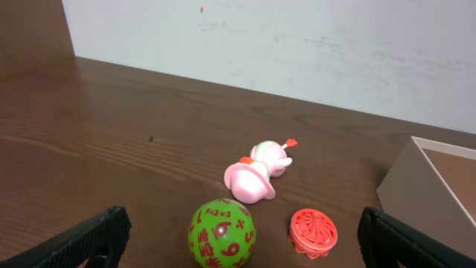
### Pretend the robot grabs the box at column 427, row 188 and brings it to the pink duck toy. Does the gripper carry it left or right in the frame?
left

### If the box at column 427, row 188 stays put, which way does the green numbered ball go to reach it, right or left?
right

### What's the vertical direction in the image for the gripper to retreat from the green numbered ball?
up

